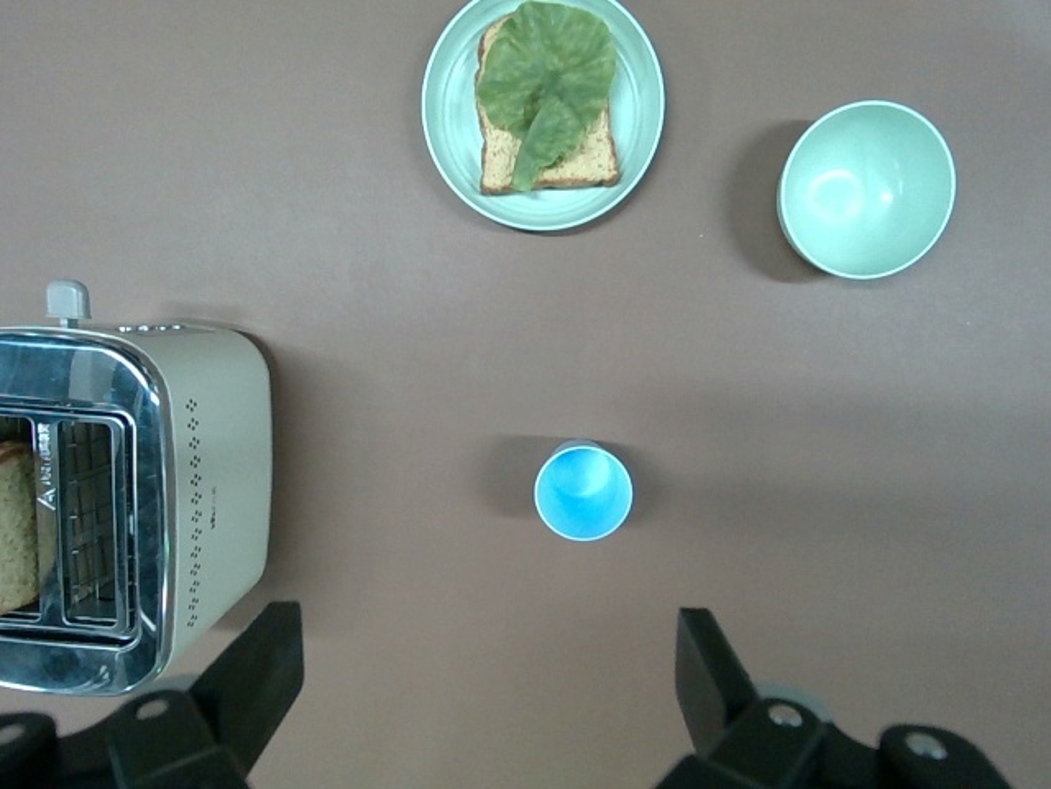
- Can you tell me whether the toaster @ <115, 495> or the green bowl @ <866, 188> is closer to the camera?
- The toaster.
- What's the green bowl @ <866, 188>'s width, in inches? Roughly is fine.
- 5 in.
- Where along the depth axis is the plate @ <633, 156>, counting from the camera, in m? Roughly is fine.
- 0.54 m.
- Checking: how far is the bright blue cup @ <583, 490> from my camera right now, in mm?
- 581 mm.
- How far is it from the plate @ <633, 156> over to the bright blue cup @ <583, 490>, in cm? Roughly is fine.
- 29 cm.
